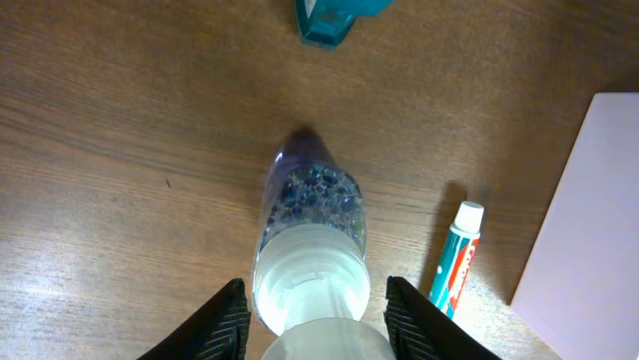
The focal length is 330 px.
(1) Is the toothpaste cap located at 469,216 the wrong answer to 'which is more to the right in this image, the toothpaste cap located at 469,216 or the teal bottle located at 318,25?'
Solution: no
(2) If the image is cropped to the columns between its right edge and the teal bottle located at 318,25's center, is the toothpaste cap located at 469,216's center inside the crop?
Solution: yes
